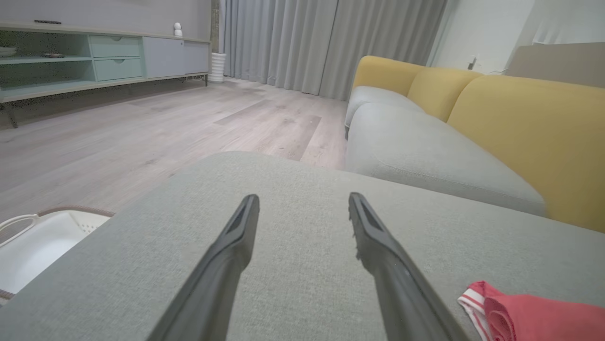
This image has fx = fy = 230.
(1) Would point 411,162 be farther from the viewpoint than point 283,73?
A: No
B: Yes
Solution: A
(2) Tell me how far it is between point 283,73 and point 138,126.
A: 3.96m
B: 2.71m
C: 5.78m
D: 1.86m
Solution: B
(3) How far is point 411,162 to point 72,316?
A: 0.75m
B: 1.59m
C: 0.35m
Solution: A
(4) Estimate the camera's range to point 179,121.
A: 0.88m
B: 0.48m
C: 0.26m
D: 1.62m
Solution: D
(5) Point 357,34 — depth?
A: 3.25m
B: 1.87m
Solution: A
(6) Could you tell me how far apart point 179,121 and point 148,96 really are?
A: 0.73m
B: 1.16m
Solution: A
